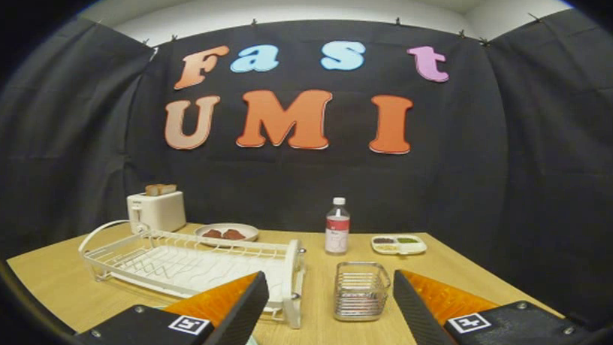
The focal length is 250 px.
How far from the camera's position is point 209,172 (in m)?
0.88

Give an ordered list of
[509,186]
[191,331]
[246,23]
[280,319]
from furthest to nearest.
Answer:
[246,23]
[509,186]
[280,319]
[191,331]

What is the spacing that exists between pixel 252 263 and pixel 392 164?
593mm

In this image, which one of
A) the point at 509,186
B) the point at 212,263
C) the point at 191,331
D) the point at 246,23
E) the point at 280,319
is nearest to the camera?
the point at 191,331

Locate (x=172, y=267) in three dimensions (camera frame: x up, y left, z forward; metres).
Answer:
(-0.241, 0.313, 0.465)

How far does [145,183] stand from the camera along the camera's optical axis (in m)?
0.90

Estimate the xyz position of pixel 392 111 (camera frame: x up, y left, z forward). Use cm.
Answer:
(25.9, -30.8, 83.4)

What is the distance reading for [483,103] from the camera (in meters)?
0.78

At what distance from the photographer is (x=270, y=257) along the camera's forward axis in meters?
0.59

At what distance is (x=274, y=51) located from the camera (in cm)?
87.7

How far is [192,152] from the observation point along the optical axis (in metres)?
0.89

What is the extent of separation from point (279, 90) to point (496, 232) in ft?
3.55

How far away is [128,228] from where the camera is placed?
716 mm

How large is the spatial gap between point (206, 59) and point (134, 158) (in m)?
0.58

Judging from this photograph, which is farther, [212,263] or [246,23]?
[246,23]

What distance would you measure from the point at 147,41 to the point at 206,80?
0.70 m

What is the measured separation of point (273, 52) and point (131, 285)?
98.0 cm

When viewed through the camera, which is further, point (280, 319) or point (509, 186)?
point (509, 186)

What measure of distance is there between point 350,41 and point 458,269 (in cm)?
97.8

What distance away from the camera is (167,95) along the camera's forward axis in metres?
0.91

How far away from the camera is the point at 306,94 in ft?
2.82

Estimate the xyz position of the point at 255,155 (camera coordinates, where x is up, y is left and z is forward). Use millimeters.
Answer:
(69, 184, 867)

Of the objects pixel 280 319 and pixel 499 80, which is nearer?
pixel 280 319
